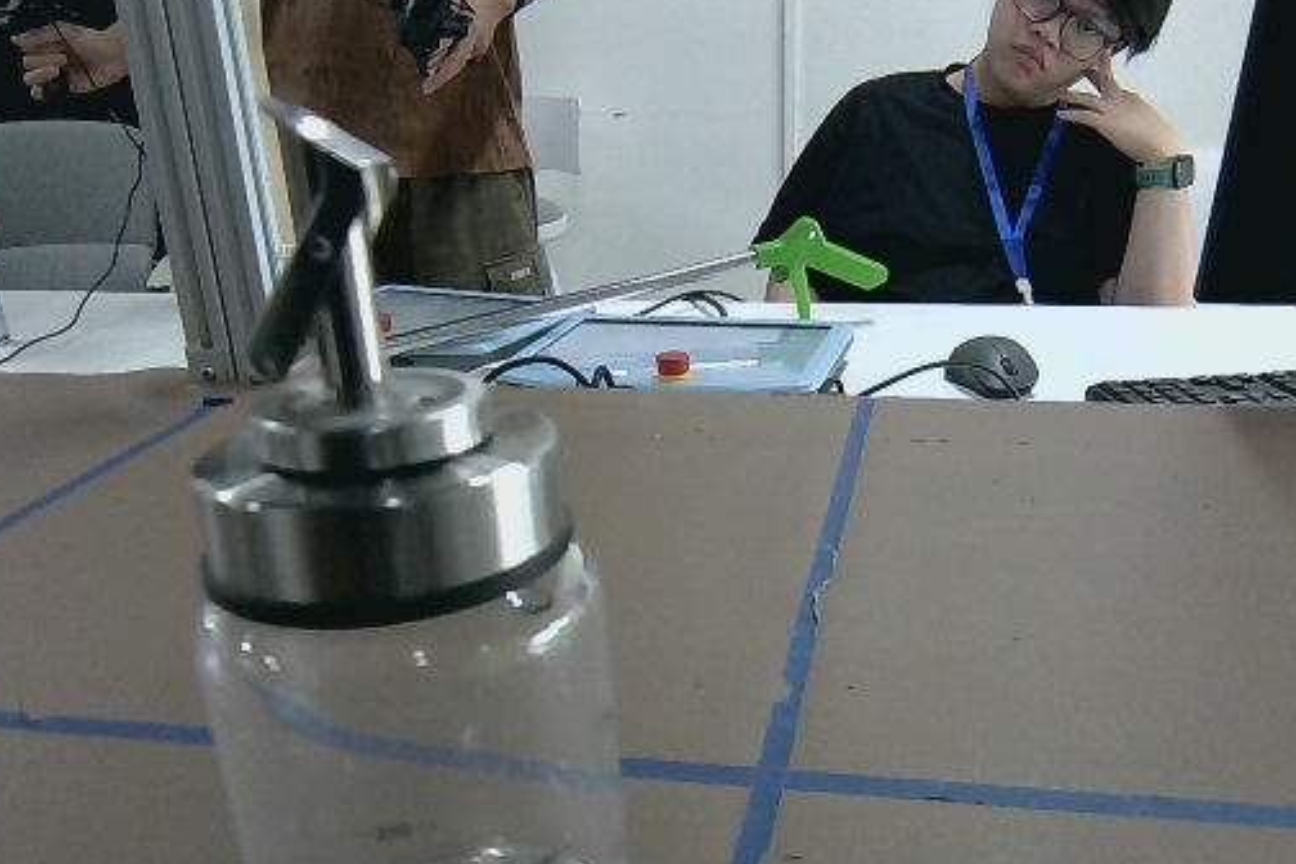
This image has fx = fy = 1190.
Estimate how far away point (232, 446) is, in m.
0.167
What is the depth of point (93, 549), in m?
0.545
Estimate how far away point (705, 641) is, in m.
0.457
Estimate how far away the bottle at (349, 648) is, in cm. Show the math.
Physical size ≈ 5.8 cm
Endpoints: (198, 662), (603, 625)
Size in the image = √((603 − 198)² + (662 − 625)²) = 407 px
Depth = focal length × physical size / size in the image = 1190 × 5.8 / 407 = 17.0 cm
